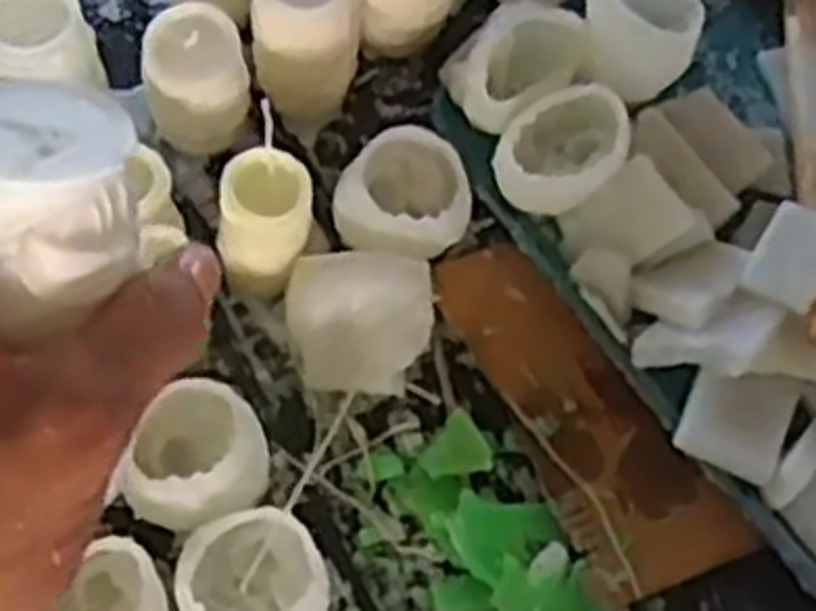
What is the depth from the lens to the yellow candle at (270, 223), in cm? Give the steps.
Opposite edges: (268, 147), (262, 297)
Actual size across the view ≈ 8.8 cm
Size in the image = √((268 - 262)² + (297 - 147)²) = 150 px
Focal length ≈ 1340 px
Depth = focal length · actual size / size in the image = 1340 · 8.8 / 150 = 78.6 cm
